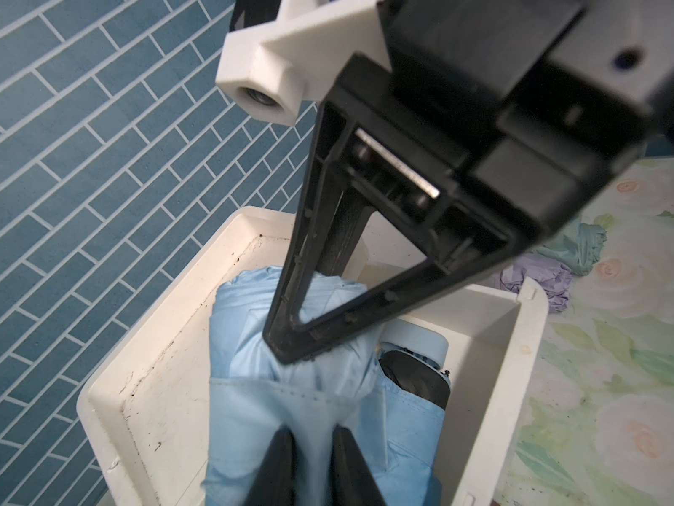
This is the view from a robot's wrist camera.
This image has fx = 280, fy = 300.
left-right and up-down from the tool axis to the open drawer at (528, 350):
right 12.5 centimeters; down 2.4 centimeters
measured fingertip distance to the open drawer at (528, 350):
14.2 centimeters
